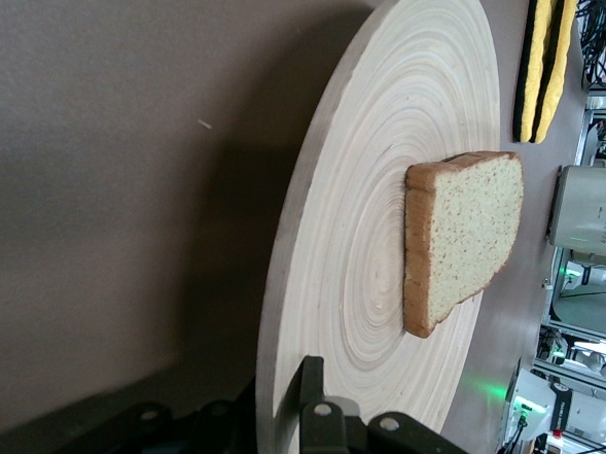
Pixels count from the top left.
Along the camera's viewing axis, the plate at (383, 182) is 0.21m out.
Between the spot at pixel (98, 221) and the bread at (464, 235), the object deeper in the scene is the bread at (464, 235).
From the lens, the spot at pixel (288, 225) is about 0.11m away.
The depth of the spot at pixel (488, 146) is 0.30m.
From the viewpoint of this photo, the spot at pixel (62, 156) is 0.10m away.
